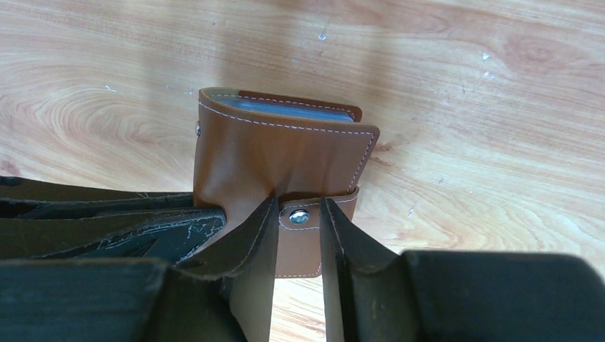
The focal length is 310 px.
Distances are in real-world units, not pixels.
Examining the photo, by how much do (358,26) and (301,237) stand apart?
0.103m

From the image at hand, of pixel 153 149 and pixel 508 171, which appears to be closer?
pixel 508 171

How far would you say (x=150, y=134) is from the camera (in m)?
0.183

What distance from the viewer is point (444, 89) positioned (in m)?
0.136

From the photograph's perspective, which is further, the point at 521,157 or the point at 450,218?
the point at 450,218

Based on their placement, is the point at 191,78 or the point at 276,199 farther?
the point at 191,78

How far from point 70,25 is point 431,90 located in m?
0.191

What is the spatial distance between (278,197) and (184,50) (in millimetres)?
90

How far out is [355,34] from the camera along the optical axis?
135mm

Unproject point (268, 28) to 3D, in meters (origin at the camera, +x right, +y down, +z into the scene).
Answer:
(-0.016, -0.066, 0.142)

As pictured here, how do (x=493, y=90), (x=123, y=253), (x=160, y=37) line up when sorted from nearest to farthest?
(x=123, y=253)
(x=493, y=90)
(x=160, y=37)

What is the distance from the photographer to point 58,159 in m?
0.210

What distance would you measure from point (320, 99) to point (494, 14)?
0.078 metres

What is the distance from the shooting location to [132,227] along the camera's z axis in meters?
0.108

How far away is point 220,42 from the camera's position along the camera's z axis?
150mm

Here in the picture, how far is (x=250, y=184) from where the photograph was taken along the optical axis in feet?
0.454

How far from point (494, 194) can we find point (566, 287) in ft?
0.448

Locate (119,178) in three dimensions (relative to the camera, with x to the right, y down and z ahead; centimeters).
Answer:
(-12.3, 0.5, 20.5)

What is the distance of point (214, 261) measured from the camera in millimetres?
74

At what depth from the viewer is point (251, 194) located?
0.142 metres

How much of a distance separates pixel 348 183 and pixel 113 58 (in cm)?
14.5

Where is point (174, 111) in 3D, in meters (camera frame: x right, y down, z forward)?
(-0.072, -0.033, 0.173)

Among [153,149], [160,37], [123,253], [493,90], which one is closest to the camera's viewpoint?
[123,253]
